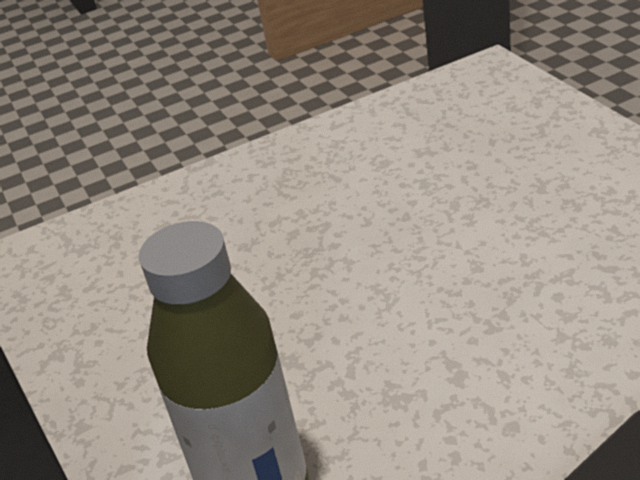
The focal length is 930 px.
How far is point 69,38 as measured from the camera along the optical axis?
8.851 feet

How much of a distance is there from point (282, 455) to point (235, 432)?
0.100 ft

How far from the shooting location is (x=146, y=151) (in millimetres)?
2122

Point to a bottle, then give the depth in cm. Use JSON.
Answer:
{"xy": [217, 361], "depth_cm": 32.7}

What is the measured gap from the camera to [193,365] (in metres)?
0.327

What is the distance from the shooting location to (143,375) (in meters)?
0.477

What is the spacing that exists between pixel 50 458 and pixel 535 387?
22.1 centimetres

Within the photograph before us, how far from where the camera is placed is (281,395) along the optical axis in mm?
358

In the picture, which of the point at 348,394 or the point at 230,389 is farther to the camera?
the point at 348,394

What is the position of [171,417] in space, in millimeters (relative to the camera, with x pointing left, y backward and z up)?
(57, -355, -68)

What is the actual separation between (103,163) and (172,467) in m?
1.757

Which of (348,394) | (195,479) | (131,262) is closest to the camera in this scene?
(195,479)

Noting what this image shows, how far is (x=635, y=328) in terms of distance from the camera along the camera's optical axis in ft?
1.481

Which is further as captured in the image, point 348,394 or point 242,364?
point 348,394

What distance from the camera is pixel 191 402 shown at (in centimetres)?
33.7

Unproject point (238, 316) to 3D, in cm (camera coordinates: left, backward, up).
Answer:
(2.9, -33.0, -2.7)

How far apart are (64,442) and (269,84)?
6.236 ft

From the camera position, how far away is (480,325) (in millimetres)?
469
